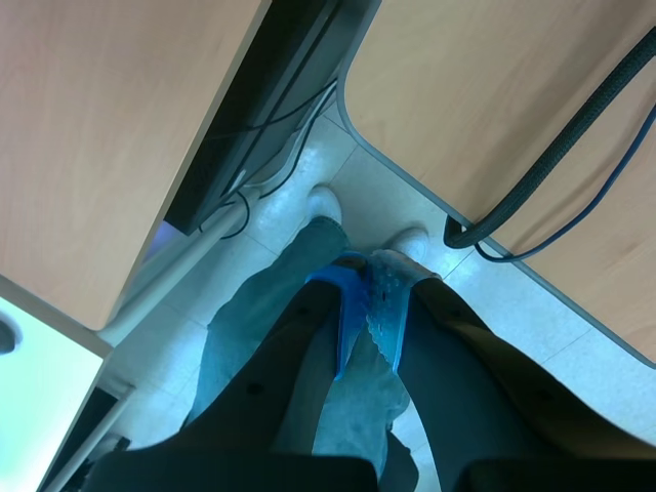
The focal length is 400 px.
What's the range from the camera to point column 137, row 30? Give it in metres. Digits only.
0.359
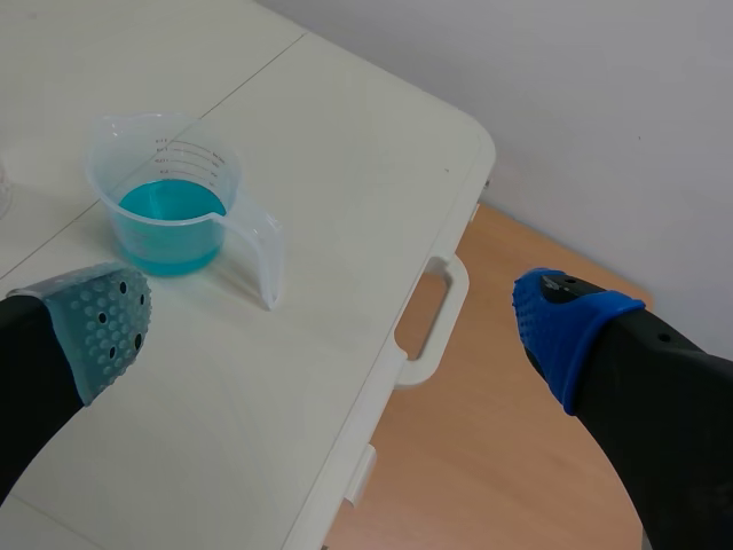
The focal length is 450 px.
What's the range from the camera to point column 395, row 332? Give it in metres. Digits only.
0.386
